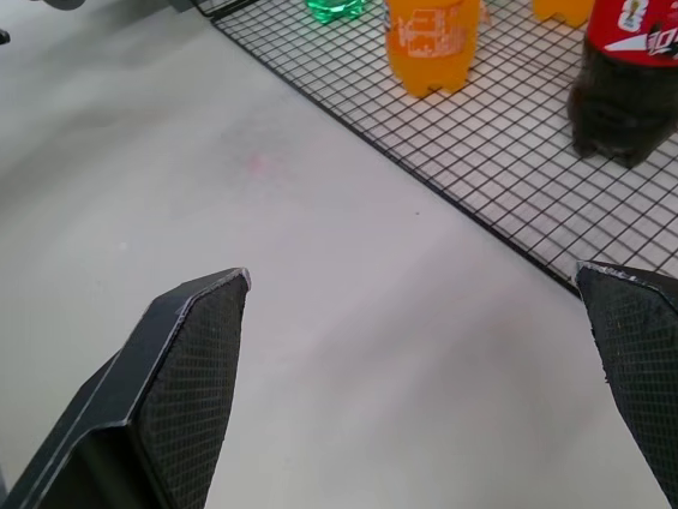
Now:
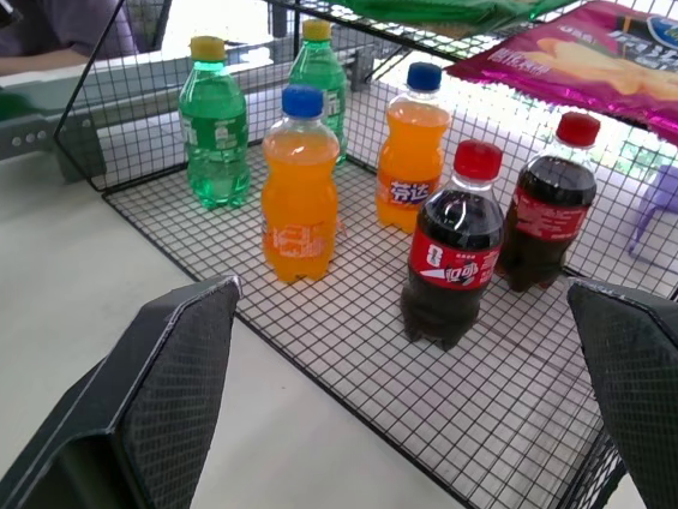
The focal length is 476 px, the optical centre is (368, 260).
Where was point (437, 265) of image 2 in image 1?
[635, 29]
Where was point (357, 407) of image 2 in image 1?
[509, 235]
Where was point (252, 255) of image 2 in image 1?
[375, 68]
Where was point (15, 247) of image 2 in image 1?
[131, 82]
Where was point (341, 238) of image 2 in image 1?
[484, 40]
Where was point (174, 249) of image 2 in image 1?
[288, 69]
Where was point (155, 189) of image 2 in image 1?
[264, 7]
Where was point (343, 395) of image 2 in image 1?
[492, 221]
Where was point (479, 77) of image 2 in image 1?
out of view
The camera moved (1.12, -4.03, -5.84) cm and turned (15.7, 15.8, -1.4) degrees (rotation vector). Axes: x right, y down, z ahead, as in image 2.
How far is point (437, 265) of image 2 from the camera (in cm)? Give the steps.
Same point in image 1: (635, 29)
Lens distortion: small
With the camera's turn undone = (635, 29) rotated by (-15.7, -15.8, 1.4) degrees = (471, 193)
Parallax in y = 193 - 265 = -72 px
Pixels from centre = 193 - 260 = -67 px
Depth = (focal length · move down - pixels from centre · move ahead) / parallax = (476 · (-4.03) - (-67) · (-5.84)) / (-72) = (-1918.28 - 391.28) / (-72) = -2309.56 / (-72) = 32.1 cm
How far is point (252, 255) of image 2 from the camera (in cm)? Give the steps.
Same point in image 1: (375, 68)
Lens distortion: small
With the camera's turn undone = (375, 68) rotated by (-15.7, -15.8, 1.4) degrees = (247, 203)
Parallax in y = 203 - 255 = -52 px
Pixels from centre = 203 - 260 = -57 px
Depth = (focal length · move down - pixels from centre · move ahead) / parallax = (476 · (-4.03) - (-57) · (-5.84)) / (-52) = (-1918.28 - 332.88) / (-52) = -2251.16 / (-52) = 43.3 cm
